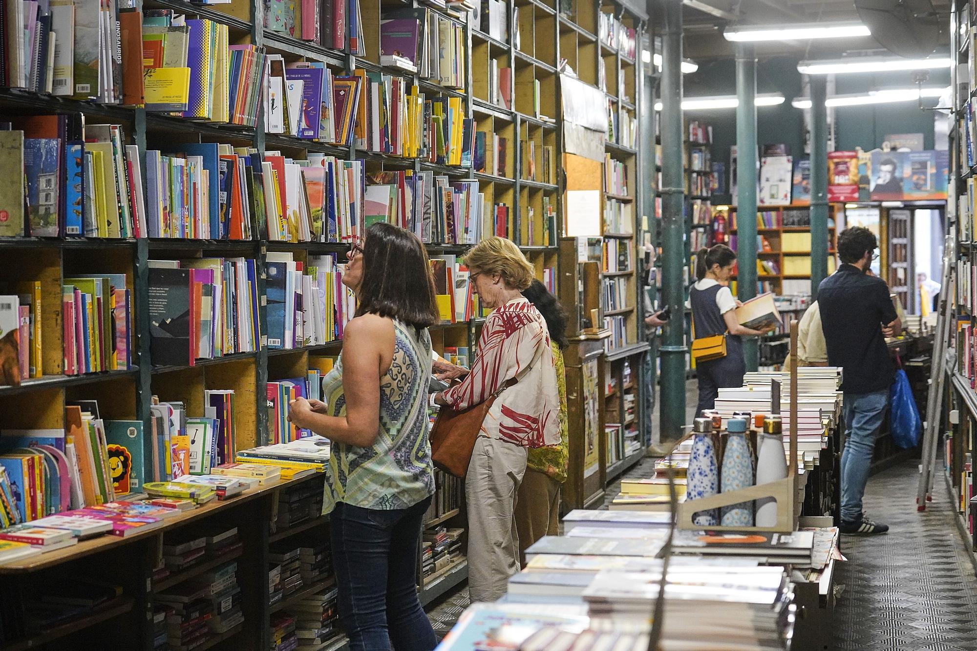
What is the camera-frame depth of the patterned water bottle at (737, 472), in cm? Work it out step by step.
Opposite edges: (737, 418), (737, 526)
Actual size across the view ≈ 26.0 cm
Apparent size = 526 − 418 = 108 px
Focal length ≈ 1050 px
Distance from the camera = focal length × actual size / apparent size = 1050 × 26.0 / 108 = 252.8 cm
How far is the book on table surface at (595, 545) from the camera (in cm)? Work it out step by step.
Opposite edges: (531, 545), (662, 547)
Actual size across the view ≈ 27.2 cm
Apparent size = √((662 − 531)² + (547 − 545)²) = 131 px
Distance from the camera = focal length × actual size / apparent size = 1050 × 27.2 / 131 = 218.0 cm
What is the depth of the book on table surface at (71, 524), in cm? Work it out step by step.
Opposite edges: (29, 522), (111, 531)
Actual size across the view ≈ 20.3 cm
Apparent size = √((111 − 29)² + (531 − 522)²) = 82 px
Distance from the camera = focal length × actual size / apparent size = 1050 × 20.3 / 82 = 259.9 cm
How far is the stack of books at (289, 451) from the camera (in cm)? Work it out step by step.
Opposite edges: (237, 452), (328, 462)
Actual size across the view ≈ 30.9 cm
Apparent size = √((328 − 237)² + (462 − 452)²) = 92 px
Distance from the camera = focal length × actual size / apparent size = 1050 × 30.9 / 92 = 352.7 cm
